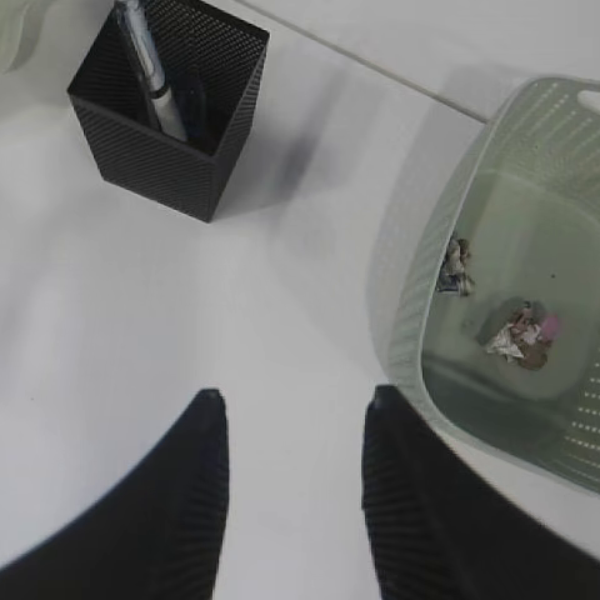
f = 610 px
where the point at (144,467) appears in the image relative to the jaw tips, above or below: below
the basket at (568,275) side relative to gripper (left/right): right
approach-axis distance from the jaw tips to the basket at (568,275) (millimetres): 271
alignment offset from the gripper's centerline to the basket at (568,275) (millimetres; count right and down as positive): [188, 97]
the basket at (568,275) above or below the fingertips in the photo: above
